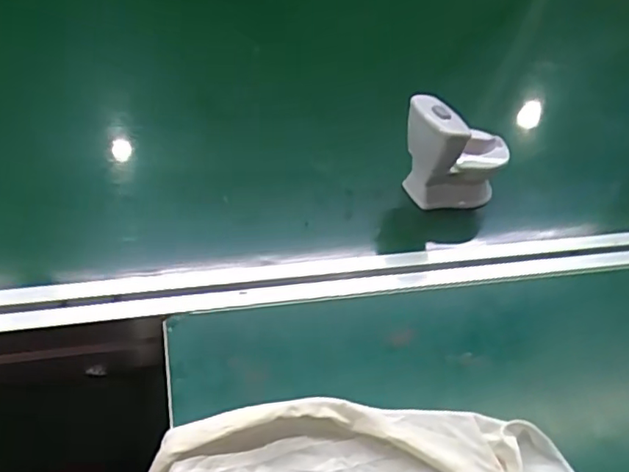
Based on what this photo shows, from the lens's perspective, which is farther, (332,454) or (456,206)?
(456,206)

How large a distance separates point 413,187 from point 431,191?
0.021 m

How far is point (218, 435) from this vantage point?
359mm

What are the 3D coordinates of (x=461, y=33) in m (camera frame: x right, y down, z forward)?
(0.289, -0.397, 1.154)

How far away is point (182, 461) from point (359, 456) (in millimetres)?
108

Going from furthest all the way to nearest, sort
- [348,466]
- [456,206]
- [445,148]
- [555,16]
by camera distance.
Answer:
[555,16] > [456,206] > [445,148] > [348,466]

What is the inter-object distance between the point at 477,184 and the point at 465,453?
26.8cm

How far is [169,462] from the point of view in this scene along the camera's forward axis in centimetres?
35.5

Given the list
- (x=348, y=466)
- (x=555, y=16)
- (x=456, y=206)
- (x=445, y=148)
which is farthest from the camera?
(x=555, y=16)

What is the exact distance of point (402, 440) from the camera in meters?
0.365

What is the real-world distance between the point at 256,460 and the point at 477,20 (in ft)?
3.372

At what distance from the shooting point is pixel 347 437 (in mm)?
369

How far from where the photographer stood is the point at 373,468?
14.24 inches

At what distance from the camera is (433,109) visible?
51.2cm

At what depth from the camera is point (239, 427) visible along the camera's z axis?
1.186 ft

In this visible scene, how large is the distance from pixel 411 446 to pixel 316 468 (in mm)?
60

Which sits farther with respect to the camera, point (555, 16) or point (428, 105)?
point (555, 16)

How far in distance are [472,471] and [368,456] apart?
0.211ft

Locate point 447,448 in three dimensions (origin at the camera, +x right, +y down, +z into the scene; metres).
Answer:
(0.084, 0.134, 0.372)

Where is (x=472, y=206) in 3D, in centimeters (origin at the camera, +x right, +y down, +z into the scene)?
(15.1, -2.9, 56.5)

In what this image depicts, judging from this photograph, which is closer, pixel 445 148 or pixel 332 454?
pixel 332 454

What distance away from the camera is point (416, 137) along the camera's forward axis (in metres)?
0.535

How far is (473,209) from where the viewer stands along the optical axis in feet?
1.863
